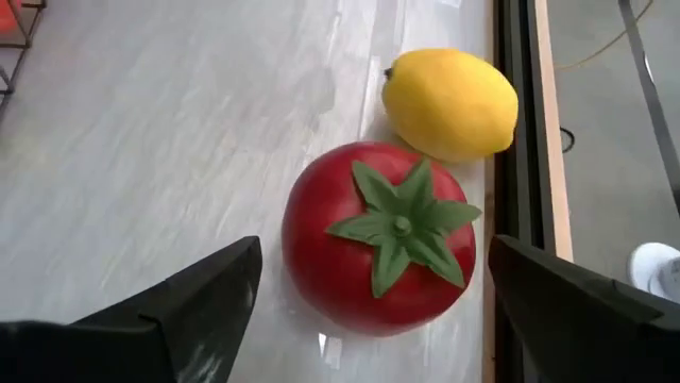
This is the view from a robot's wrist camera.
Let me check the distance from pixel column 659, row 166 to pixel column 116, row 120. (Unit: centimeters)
Around 187.5 cm.
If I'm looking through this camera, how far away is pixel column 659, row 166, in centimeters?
It's 140.7 cm away.
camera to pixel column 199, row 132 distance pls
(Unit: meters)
That's 0.175 m.
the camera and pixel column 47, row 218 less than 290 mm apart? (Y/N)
Y.
